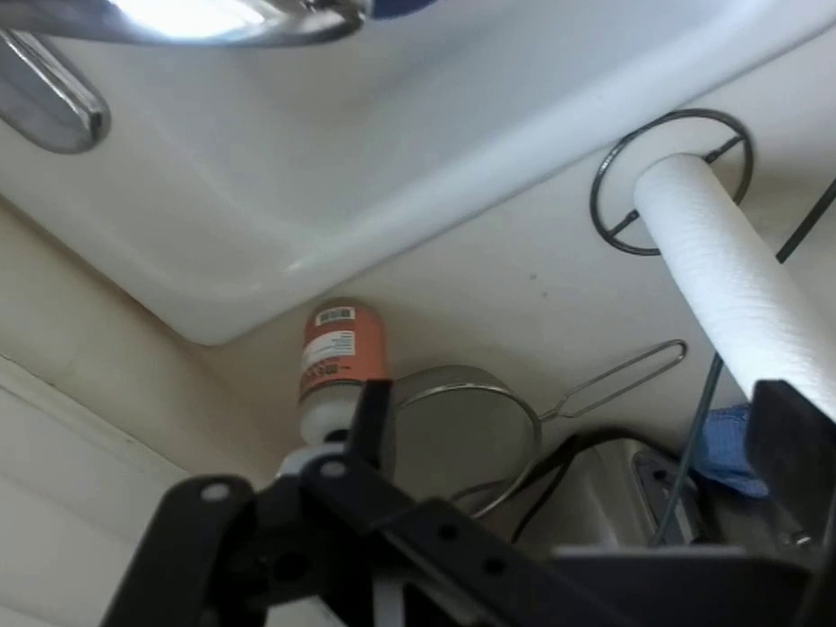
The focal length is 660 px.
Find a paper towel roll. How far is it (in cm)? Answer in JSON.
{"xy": [762, 323], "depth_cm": 36.5}
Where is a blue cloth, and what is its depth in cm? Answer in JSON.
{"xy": [721, 459], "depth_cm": 70.9}
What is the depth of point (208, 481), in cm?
10.8
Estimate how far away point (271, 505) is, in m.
0.113
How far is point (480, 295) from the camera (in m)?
0.553
